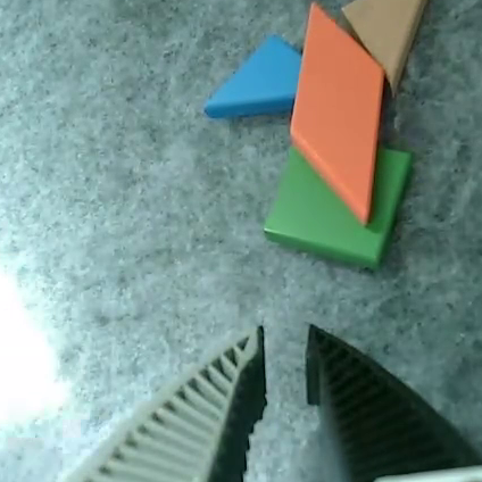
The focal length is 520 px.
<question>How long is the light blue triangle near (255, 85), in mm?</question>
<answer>26 millimetres</answer>
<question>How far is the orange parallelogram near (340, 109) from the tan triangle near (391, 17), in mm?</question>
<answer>32 millimetres</answer>
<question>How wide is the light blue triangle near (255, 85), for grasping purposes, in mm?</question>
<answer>18 millimetres</answer>
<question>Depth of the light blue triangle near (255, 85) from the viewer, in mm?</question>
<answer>152 millimetres</answer>
